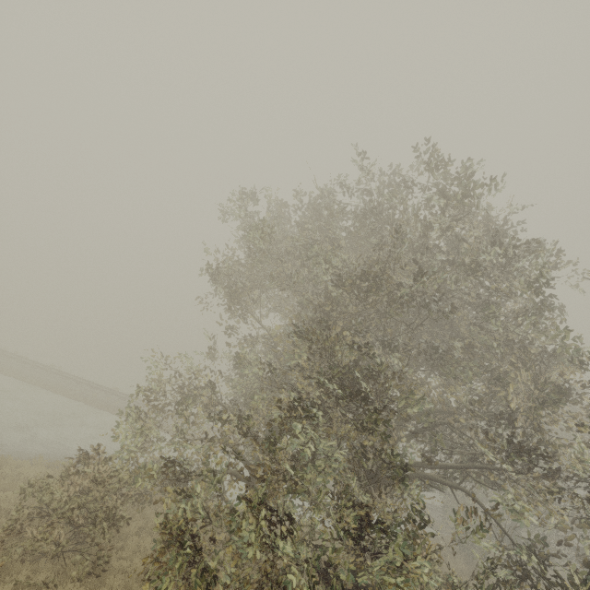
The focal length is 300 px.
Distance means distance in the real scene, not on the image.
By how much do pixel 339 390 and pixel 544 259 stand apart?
502 cm

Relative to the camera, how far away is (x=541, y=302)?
7613 mm

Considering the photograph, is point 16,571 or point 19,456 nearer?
point 16,571

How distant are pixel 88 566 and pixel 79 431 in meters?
13.3

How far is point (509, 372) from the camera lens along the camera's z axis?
8.34m

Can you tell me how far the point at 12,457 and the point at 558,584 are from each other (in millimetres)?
19209

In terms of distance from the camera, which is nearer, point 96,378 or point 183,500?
point 183,500

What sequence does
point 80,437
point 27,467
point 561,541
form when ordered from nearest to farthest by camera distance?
point 561,541
point 27,467
point 80,437

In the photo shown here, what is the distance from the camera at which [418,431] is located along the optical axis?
31.6 feet

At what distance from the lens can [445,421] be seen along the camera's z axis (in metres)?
9.27

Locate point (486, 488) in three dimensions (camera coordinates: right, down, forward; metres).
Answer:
(7.24, 7.31, 11.16)

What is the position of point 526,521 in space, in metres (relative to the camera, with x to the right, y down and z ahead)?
(5.39, 5.26, 6.86)

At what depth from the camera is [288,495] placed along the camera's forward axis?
23.8 feet

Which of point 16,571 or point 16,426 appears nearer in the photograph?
point 16,571

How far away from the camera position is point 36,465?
43.1 feet

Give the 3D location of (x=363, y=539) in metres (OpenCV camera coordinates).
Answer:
(1.43, 5.08, 6.12)

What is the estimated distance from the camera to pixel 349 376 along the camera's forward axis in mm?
7730

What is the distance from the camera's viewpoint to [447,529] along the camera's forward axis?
88.5ft

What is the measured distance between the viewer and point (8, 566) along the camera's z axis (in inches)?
301

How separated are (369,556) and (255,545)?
268 cm

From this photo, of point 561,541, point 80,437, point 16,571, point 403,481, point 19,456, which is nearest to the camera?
point 403,481

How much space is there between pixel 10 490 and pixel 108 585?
5.64 metres
